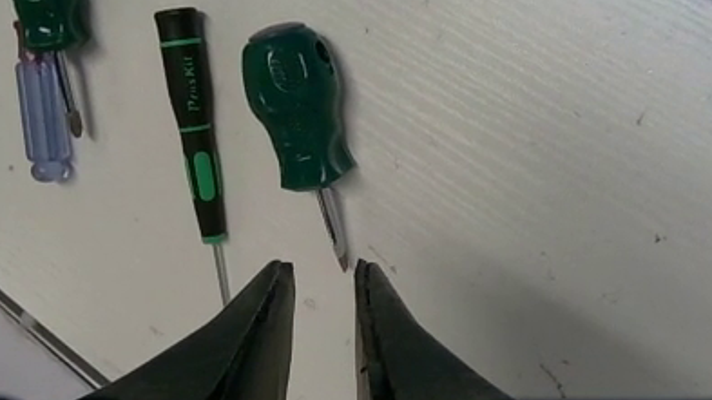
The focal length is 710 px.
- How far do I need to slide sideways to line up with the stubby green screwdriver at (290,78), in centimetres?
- left: 1.7 cm
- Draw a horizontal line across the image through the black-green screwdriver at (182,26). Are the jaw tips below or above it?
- below
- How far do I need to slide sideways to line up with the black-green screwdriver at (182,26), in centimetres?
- left: 6.3 cm
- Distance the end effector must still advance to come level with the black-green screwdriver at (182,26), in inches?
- ~5.8 in
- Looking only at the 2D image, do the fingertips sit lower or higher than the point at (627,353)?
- higher
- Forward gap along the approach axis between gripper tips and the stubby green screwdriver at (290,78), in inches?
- ~4.3 in
